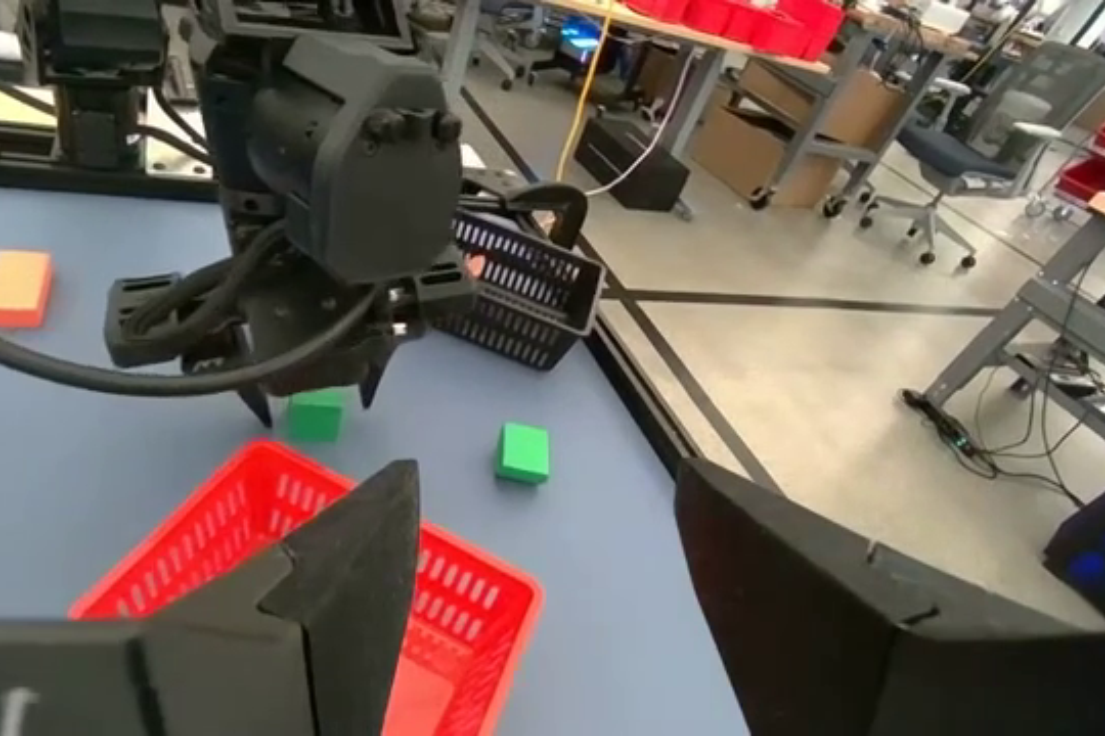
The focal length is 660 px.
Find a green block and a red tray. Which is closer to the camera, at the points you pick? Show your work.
Green block: pixel (524, 440), depth ≈ 40.6 cm
Red tray: pixel (477, 600), depth ≈ 30.4 cm
Compare the depths: 30.4 < 40.6
Closer to the camera: red tray
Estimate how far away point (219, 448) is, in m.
0.366
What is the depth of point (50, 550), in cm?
29.8
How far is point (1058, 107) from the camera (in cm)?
306.3
